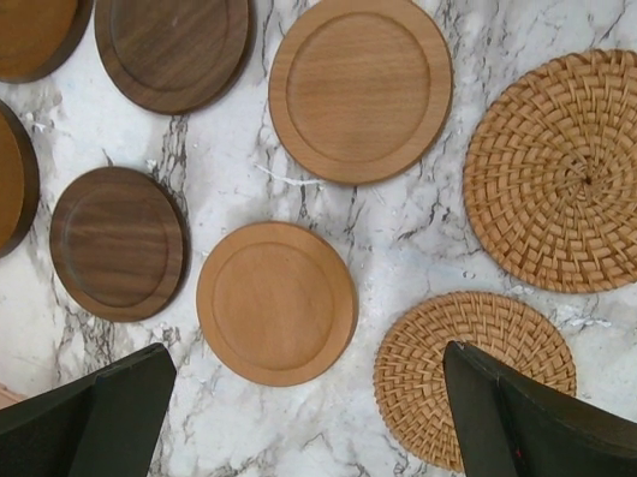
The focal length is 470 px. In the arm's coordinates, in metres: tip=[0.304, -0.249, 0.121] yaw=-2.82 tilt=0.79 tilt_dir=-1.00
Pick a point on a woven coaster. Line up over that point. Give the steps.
Woven coaster: at (588, 161)
Going straight down, the gripper lands at: (360, 308)
Gap right in the picture ≈ 0.105 m
Gap up in the picture ≈ 0.071 m
Picture right, in the arm's axes = (cos(yaw), sin(yaw)) = (cos(-2.82), sin(-2.82)) = (-0.949, -0.316)
Picture up, in the arm's axes = (-sin(yaw), cos(yaw)) = (0.316, -0.949)
Move = gap right × picture right + gap up × picture up = 0.105 × (-0.949, -0.316) + 0.071 × (0.316, -0.949) = (-0.077, -0.101) m
Target = tip + move = (0.304, -0.249) + (-0.077, -0.101) = (0.227, -0.350) m
Distance to move = √((-0.077)² + (-0.101)²) = 0.127 m
Already lined up (within 0.02 m)? 0.127 ≥ 0.02, so no
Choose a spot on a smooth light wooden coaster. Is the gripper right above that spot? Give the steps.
Smooth light wooden coaster: at (275, 288)
Going straight down, the gripper lands at: (360, 308)
Gap right in the picture ≈ -0.045 m
Gap up in the picture ≈ 0.010 m
Picture right, in the arm's axes = (cos(yaw), sin(yaw)) = (cos(-2.82), sin(-2.82)) = (-0.949, -0.316)
Picture up, in the arm's axes = (-sin(yaw), cos(yaw)) = (0.316, -0.949)
Move = gap right × picture right + gap up × picture up = -0.045 × (-0.949, -0.316) + 0.010 × (0.316, -0.949) = (0.046, 0.005) m
Target = tip + move = (0.304, -0.249) + (0.046, 0.005) = (0.350, -0.244) m
Distance to move = √(0.046² + 0.005²) = 0.046 m
Lined up (within 0.02 m)? 0.046 ≥ 0.02, so no
